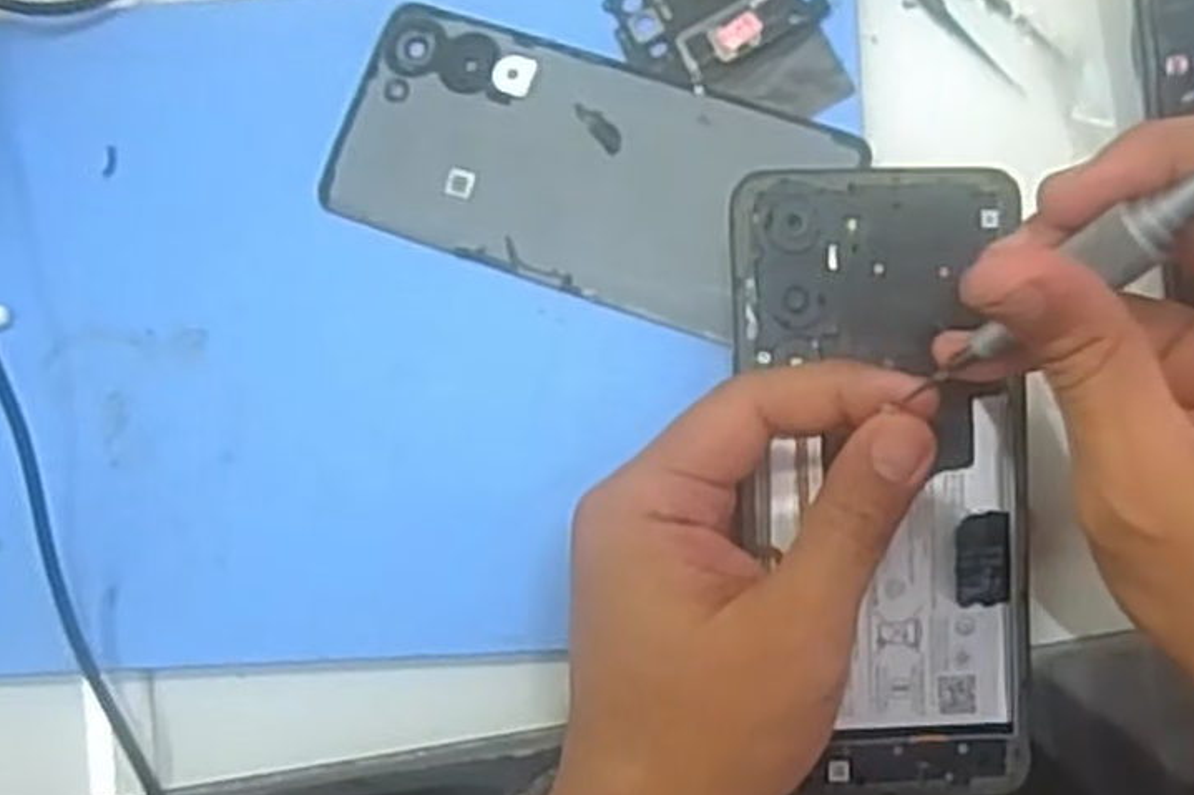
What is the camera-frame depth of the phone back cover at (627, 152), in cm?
39.9
